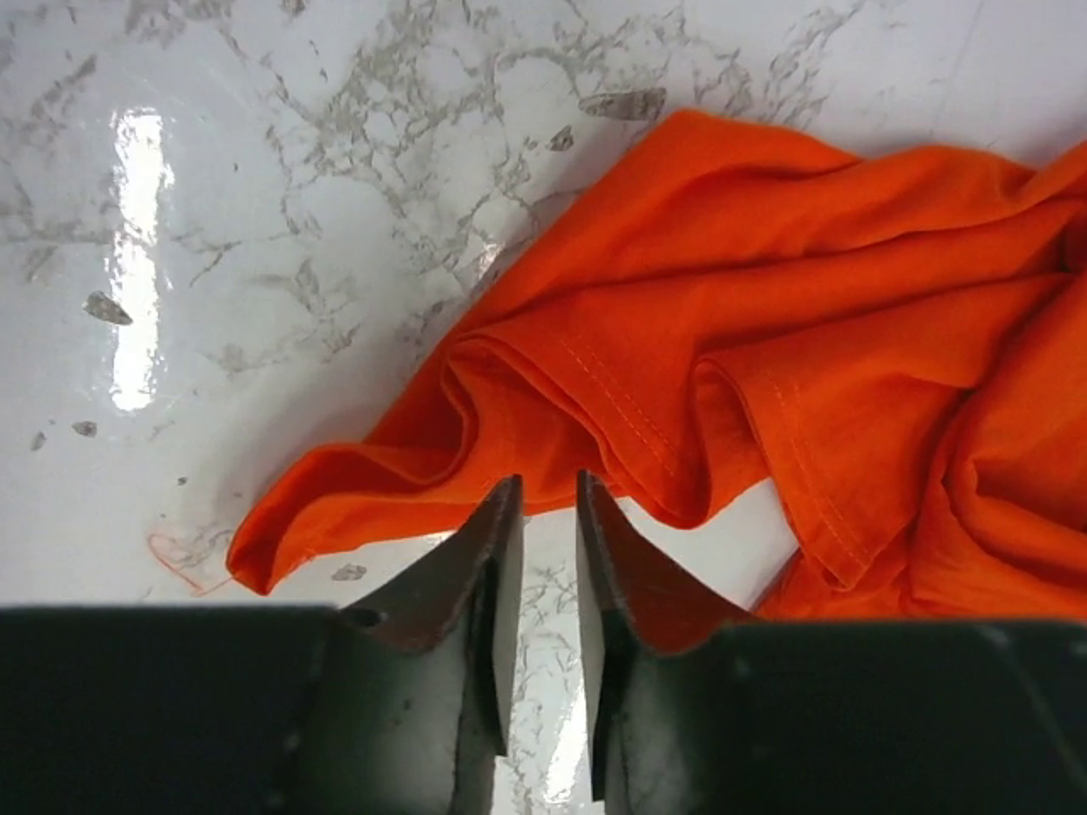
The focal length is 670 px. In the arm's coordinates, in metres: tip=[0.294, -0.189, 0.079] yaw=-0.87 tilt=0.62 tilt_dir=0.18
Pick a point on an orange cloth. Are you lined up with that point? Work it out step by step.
Orange cloth: pixel (765, 301)
Going straight down, the gripper lands at: (502, 435)
Error right in the picture ≈ 0.092 m
Error up in the picture ≈ 0.028 m
Picture right, in the arm's axes = (cos(yaw), sin(yaw)) = (cos(-0.87), sin(-0.87)) = (0.645, -0.764)
Picture up, in the arm's axes = (-sin(yaw), cos(yaw)) = (0.764, 0.645)
Move = error right × picture right + error up × picture up = 0.092 × (0.645, -0.764) + 0.028 × (0.764, 0.645) = (0.081, -0.052) m
Goal = tip + move = (0.294, -0.189) + (0.081, -0.052) = (0.375, -0.241) m
Distance to move = √(0.081² + (-0.052)²) = 0.096 m
Lined up (within 0.02 m)? 0.096 ≥ 0.02, so no
